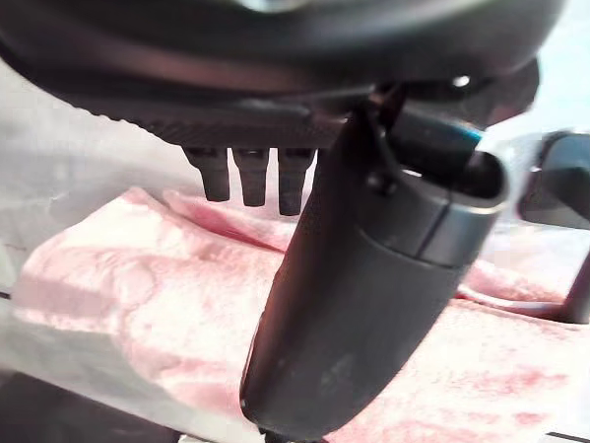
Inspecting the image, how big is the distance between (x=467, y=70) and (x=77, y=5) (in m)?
0.057

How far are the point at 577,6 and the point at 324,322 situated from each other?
0.189 metres

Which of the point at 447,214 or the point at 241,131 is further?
the point at 241,131

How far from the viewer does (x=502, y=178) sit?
5.2cm

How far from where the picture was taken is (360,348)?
0.224ft

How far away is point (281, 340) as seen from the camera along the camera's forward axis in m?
0.075

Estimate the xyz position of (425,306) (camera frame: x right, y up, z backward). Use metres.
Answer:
(0.027, -0.018, -0.062)

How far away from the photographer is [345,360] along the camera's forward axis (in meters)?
0.070

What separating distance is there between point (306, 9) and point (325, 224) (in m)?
0.036

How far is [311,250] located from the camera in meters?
0.065

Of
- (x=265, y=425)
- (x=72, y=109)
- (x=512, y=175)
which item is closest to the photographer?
(x=265, y=425)

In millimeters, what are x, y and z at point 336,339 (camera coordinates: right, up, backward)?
(9, -27, -67)

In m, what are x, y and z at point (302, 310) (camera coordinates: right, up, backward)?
(0.002, -0.021, -0.068)

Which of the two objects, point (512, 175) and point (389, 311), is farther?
point (512, 175)

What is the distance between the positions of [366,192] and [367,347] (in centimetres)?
3.7

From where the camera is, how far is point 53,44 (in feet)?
0.150

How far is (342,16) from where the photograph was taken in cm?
4.0

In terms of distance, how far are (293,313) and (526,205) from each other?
16.5 centimetres

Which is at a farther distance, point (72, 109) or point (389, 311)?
point (72, 109)

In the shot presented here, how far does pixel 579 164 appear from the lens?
0.155m

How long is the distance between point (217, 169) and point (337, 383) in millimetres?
101

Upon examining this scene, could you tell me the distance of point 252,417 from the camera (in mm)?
93

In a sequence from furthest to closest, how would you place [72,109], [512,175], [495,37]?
[72,109] → [512,175] → [495,37]
